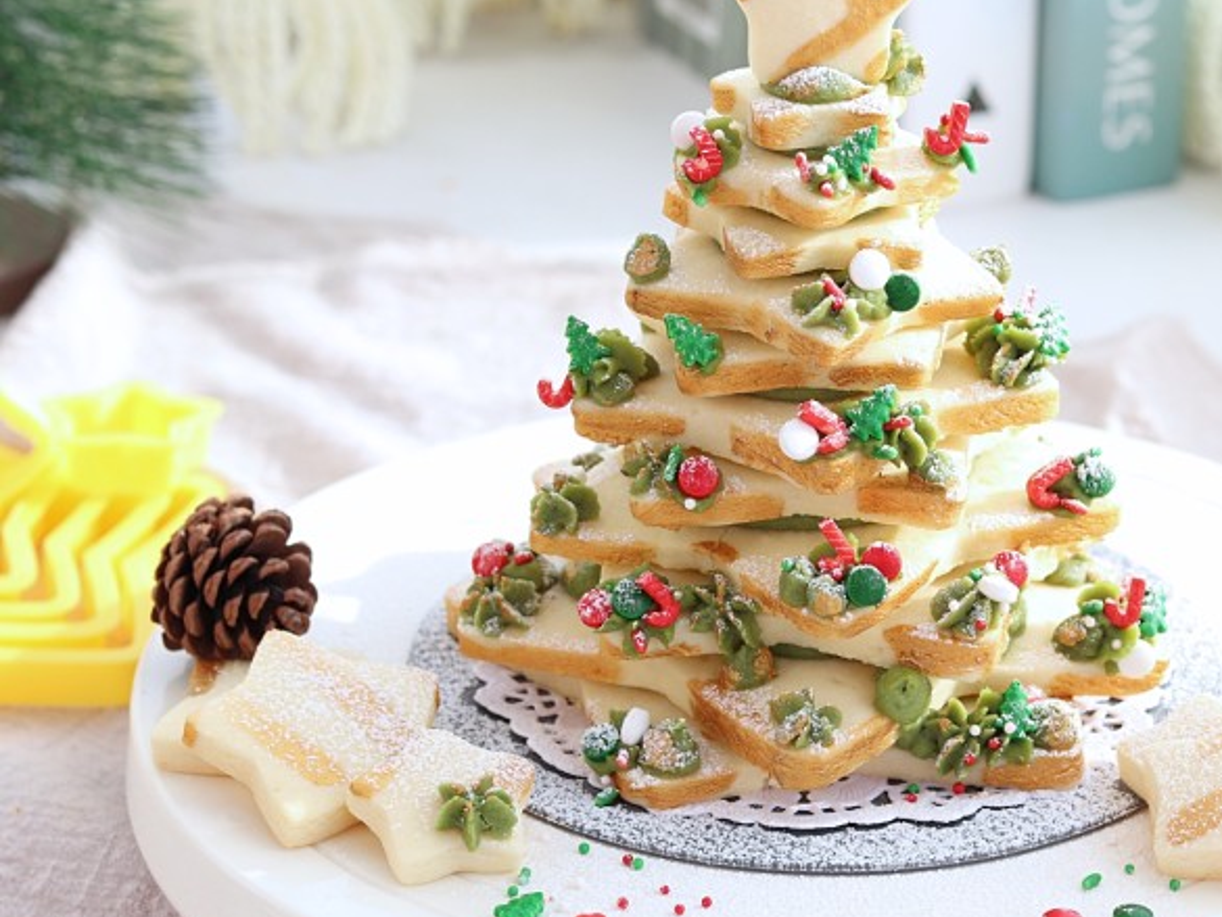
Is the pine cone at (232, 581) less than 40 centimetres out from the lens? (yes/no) no
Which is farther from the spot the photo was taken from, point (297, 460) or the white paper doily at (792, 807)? point (297, 460)
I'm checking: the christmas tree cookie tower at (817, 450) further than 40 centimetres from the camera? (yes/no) yes
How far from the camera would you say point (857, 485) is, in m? 0.802 metres
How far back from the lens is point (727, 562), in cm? 82.5 centimetres
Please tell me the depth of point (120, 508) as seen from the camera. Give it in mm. 1021 millimetres
